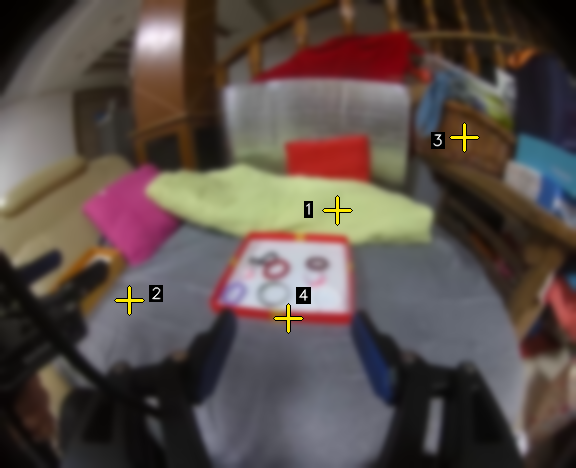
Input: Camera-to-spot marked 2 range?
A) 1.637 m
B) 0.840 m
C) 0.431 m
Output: C)
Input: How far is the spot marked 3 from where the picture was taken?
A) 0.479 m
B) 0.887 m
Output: A)
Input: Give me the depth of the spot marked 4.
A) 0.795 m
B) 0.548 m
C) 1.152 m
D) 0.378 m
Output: D)
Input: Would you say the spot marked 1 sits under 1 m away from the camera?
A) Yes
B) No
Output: A)
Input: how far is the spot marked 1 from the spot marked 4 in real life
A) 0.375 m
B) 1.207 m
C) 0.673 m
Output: A)
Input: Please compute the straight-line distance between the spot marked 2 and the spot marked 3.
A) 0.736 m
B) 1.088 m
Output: B)
